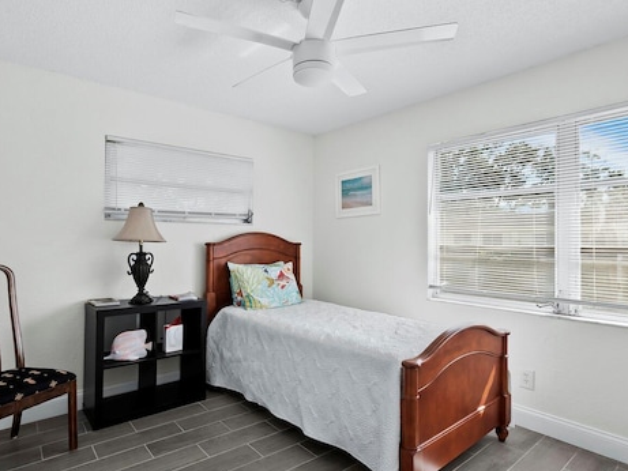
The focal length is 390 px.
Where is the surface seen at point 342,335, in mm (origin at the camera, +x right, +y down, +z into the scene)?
(169, 609, 2403)

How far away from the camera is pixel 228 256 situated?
3.64 m

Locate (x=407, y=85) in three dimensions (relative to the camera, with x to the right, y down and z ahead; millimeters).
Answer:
(714, -1154, 3078)

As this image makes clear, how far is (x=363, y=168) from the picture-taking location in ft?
12.9

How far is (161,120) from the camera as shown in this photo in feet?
11.0

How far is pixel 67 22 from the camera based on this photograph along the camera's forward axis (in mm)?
2176

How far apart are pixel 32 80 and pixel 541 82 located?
3543mm

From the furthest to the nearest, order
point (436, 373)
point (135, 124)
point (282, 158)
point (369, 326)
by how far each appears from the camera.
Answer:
point (282, 158)
point (135, 124)
point (369, 326)
point (436, 373)

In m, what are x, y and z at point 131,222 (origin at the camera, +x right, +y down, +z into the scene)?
(-1.35, -0.10, 2.85)

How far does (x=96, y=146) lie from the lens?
299 cm

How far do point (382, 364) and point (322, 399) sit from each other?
52 cm

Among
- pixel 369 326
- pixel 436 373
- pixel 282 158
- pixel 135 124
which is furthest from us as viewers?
pixel 282 158

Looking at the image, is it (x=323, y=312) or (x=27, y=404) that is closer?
(x=27, y=404)

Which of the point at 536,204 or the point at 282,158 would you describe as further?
the point at 282,158

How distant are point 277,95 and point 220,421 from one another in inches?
100

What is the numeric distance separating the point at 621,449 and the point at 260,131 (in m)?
3.68

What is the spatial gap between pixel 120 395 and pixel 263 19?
2.85 m

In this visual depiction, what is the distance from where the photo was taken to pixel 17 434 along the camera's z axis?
2436 mm

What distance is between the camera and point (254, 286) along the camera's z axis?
343 centimetres

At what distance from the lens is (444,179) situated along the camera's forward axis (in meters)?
3.32

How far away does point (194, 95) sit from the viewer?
10.8ft

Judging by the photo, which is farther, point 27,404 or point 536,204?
point 536,204

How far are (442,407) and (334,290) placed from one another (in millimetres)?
2190
